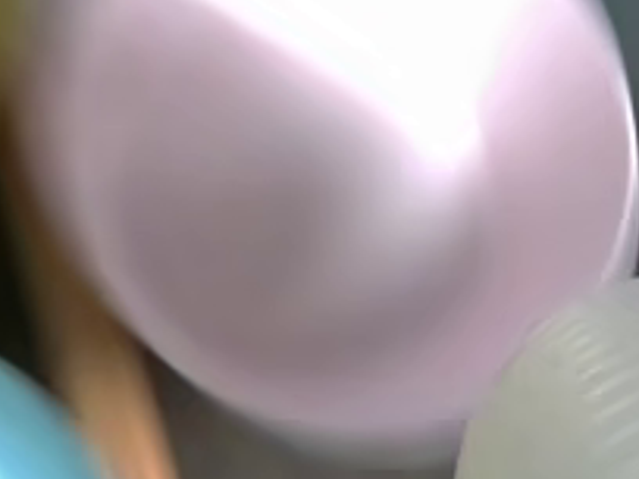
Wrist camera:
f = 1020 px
The surface at (330, 358) and the surface at (377, 201) are 4.1 cm apart.
Of the surface at (377, 201) and the surface at (108, 417), the one sitting further away is the surface at (377, 201).
The camera is separated from the surface at (101, 345) by 21.8 cm.
Looking through the camera, the surface at (330, 358) is about 23.5 cm away.
From the surface at (527, 170) to the surface at (283, 452) it is 8.5 cm.
